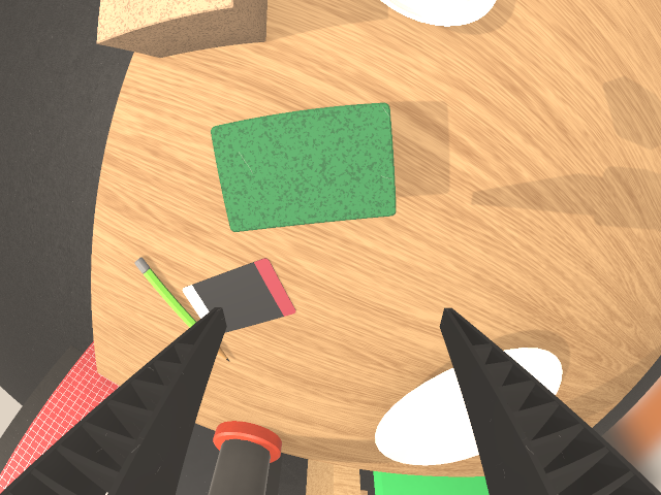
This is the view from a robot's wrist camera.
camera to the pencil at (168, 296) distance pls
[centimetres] About 22.9 centimeters
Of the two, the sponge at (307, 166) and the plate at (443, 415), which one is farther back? The plate
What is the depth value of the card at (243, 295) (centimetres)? About 23.3 centimeters
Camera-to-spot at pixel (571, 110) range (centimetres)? About 16.5 centimeters
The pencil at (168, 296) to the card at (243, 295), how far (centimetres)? About 6.8 centimeters
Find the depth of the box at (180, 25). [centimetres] About 10.3 centimeters
